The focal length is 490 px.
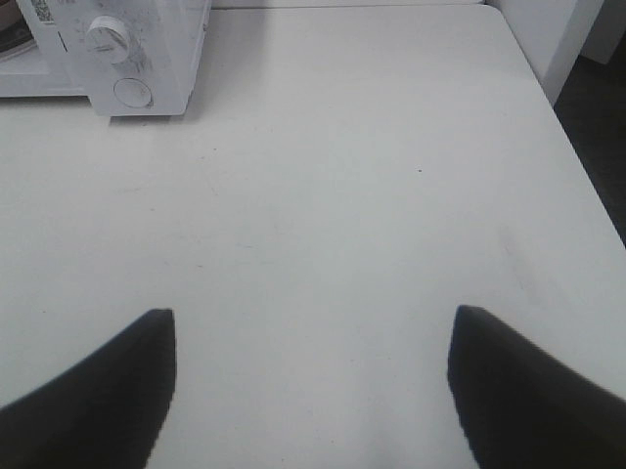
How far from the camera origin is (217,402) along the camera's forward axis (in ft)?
1.118

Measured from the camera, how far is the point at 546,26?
0.562 metres

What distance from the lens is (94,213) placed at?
0.451 m

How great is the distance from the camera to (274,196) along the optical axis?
462mm

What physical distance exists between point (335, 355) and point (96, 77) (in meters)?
0.346

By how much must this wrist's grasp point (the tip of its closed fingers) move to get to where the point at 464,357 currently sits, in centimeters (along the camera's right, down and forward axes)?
(3.4, 0.1, -0.9)

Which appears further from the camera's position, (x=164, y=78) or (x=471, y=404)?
(x=164, y=78)

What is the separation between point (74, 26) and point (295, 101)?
0.751 feet

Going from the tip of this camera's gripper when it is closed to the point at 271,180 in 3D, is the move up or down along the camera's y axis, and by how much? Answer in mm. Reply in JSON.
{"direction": "up", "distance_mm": 66}

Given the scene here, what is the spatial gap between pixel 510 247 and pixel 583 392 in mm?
364

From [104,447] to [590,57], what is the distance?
205.1 centimetres

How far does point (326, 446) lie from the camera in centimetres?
32.1

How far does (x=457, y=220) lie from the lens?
442 mm

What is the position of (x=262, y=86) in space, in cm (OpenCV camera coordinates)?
(-5.9, -15.2, 57.4)

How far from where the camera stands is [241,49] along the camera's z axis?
62.4 cm

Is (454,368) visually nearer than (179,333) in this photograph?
Yes

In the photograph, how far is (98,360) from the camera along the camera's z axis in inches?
3.54

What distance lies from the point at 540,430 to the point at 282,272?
1.095 feet

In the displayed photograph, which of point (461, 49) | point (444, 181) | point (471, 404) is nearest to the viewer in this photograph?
point (471, 404)

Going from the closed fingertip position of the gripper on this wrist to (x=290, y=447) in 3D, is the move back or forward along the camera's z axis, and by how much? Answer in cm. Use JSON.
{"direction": "forward", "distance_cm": 20.1}

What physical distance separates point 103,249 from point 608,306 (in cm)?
41.6

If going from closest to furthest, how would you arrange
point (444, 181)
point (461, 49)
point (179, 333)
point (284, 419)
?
point (284, 419), point (179, 333), point (444, 181), point (461, 49)

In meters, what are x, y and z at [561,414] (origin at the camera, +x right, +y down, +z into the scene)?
(0.037, 0.030, 0.074)

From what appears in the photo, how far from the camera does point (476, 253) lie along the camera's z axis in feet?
1.372

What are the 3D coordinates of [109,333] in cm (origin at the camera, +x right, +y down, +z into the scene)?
(-15.5, 9.0, 37.4)

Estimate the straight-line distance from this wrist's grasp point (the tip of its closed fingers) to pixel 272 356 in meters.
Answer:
0.253

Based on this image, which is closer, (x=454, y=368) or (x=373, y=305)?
(x=454, y=368)
